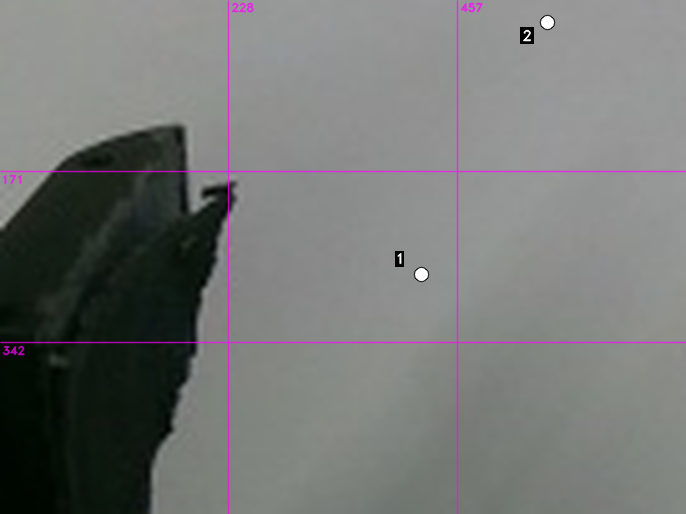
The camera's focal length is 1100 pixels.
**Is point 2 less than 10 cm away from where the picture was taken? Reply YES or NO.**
NO.

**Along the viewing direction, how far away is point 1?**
I'd estimate 19.5 cm.

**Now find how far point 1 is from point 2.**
Straight line: 6.4 cm.

